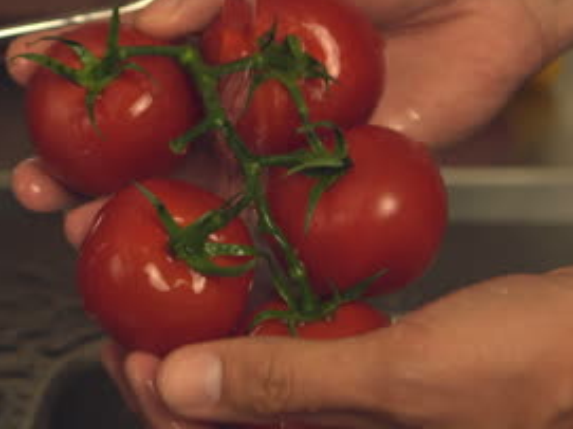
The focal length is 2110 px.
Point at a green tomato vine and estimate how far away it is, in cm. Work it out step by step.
Pixel: (248, 163)
Edges: (117, 15), (337, 307)
Apparent span = sqrt((337 - 117)^2 + (307 - 15)^2) = 366 px
Actual span ≈ 12.9 cm
Distance = focal length * actual span / apparent span = 2110 * 12.9 / 366 = 74.4 cm
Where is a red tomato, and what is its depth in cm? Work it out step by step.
Pixel: (318, 41)
Edges: (223, 89), (379, 36)
Apparent span = sqrt((379 - 223)^2 + (89 - 36)^2) = 165 px
Actual span ≈ 6.2 cm
Distance = focal length * actual span / apparent span = 2110 * 6.2 / 165 = 79.3 cm
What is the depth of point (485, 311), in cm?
67.4
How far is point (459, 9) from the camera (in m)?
0.963
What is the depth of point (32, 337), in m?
0.875
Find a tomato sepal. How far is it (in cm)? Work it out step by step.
Pixel: (199, 237)
Edges: (136, 187), (256, 265)
Apparent span = sqrt((256 - 136)^2 + (265 - 187)^2) = 143 px
Actual span ≈ 4.8 cm
Distance = focal length * actual span / apparent span = 2110 * 4.8 / 143 = 70.8 cm
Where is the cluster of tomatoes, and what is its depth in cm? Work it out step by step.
Pixel: (278, 155)
Edges: (28, 121), (442, 222)
Apparent span = sqrt((442 - 28)^2 + (222 - 121)^2) = 426 px
Actual span ≈ 15.4 cm
Distance = focal length * actual span / apparent span = 2110 * 15.4 / 426 = 76.3 cm
